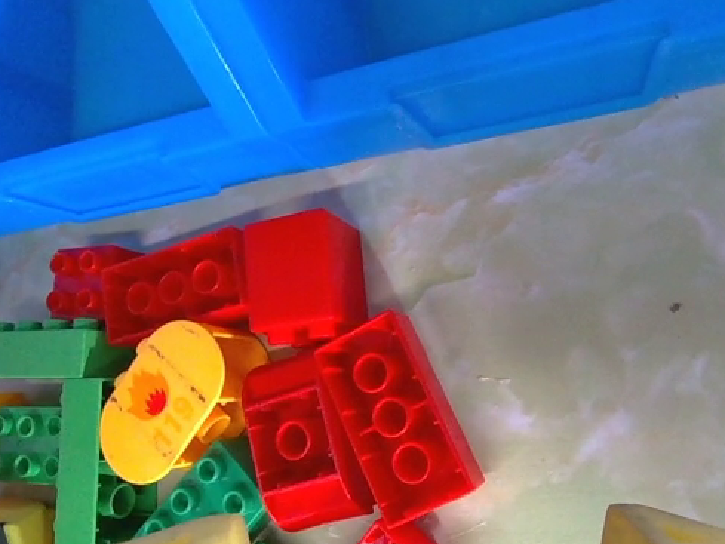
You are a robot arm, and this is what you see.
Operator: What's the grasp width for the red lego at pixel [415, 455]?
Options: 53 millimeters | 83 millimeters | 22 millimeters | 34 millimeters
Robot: 34 millimeters
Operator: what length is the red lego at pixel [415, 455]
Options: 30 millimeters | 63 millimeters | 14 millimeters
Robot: 63 millimeters
